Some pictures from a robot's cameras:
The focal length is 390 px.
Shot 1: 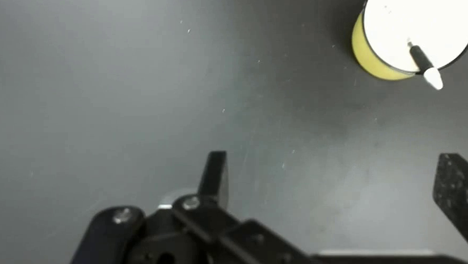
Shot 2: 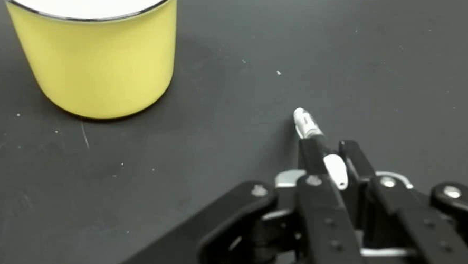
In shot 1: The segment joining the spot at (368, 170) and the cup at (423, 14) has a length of 167 mm.
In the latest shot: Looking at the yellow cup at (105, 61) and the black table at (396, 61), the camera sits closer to the yellow cup.
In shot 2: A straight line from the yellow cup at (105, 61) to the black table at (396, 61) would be 244 mm long.
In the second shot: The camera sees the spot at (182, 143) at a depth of 249 mm.
